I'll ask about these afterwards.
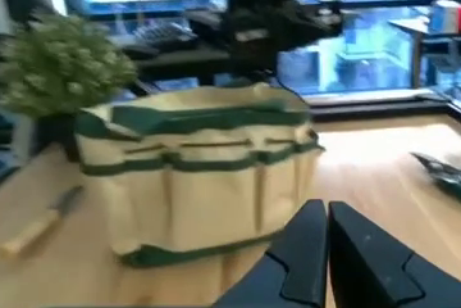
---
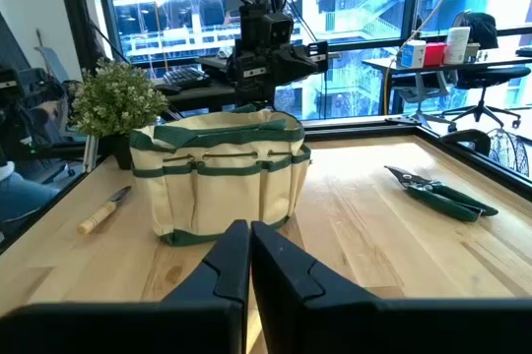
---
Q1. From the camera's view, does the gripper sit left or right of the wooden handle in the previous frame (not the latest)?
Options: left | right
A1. right

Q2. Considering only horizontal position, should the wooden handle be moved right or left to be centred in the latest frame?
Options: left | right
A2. right

